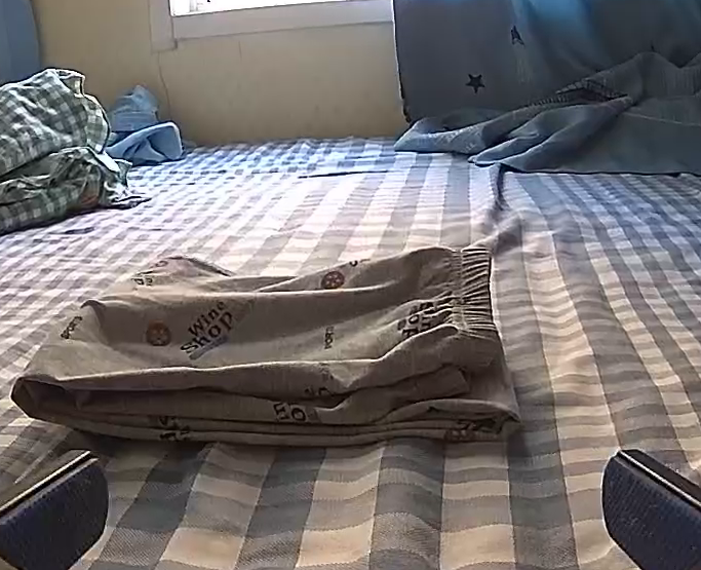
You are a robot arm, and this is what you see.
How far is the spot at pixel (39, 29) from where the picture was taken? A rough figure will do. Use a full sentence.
Looking through the camera, the spot at pixel (39, 29) is about 153 centimetres away.
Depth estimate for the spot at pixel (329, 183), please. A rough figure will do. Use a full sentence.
Looking through the camera, the spot at pixel (329, 183) is about 109 centimetres away.
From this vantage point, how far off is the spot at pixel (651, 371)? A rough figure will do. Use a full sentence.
Relative to the camera, the spot at pixel (651, 371) sits at a depth of 45 centimetres.
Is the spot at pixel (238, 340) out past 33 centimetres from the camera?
yep
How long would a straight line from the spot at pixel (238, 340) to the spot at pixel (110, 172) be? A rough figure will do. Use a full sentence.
In the real scene, the spot at pixel (238, 340) and the spot at pixel (110, 172) are separated by 68 centimetres, point to point.
